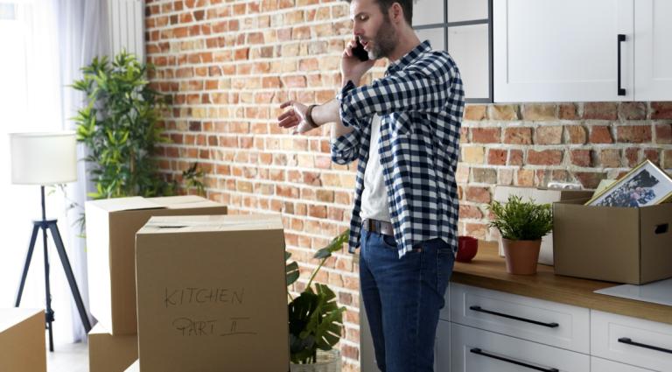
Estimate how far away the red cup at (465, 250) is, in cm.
269.5
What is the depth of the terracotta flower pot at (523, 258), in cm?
249.6
